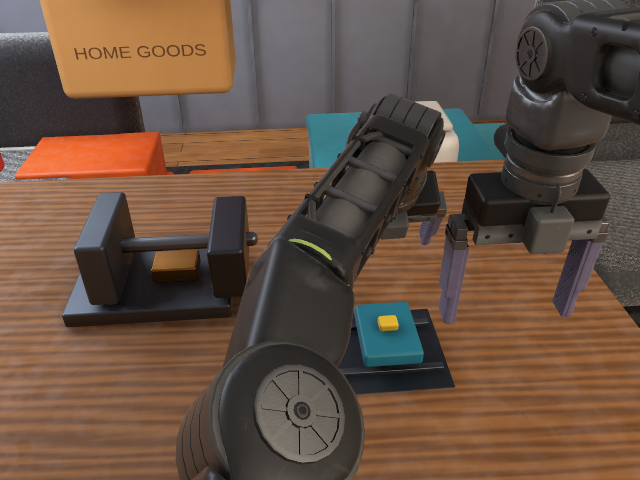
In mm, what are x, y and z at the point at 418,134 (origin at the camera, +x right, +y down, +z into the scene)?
(89, -95, 526)

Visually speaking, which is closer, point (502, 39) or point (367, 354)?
point (367, 354)

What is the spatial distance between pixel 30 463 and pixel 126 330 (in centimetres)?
25.9

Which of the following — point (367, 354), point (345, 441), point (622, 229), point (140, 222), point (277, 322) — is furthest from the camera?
point (622, 229)

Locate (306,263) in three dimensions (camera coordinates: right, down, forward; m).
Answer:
(-0.009, 0.016, 0.386)

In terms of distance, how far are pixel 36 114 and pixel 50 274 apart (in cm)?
158.5

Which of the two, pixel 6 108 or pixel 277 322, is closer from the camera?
pixel 277 322

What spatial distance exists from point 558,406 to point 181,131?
3.10 m

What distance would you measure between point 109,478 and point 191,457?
0.51m

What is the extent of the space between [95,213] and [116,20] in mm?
1122

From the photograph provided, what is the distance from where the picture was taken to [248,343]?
345mm

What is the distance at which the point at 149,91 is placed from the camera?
2.00 metres

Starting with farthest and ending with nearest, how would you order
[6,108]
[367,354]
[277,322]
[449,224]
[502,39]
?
[502,39], [6,108], [367,354], [449,224], [277,322]

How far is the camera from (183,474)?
337 millimetres

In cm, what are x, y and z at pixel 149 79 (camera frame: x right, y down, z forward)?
(-57.8, -54.4, 197.5)

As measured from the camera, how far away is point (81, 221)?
1.26m

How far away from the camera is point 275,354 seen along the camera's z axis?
330mm

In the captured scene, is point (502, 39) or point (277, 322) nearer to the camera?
point (277, 322)

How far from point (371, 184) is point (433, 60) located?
10.470 feet

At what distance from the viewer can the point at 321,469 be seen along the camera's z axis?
304mm

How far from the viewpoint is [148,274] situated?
3.456 ft

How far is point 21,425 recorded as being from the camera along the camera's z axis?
820mm

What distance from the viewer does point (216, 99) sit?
346.4 centimetres
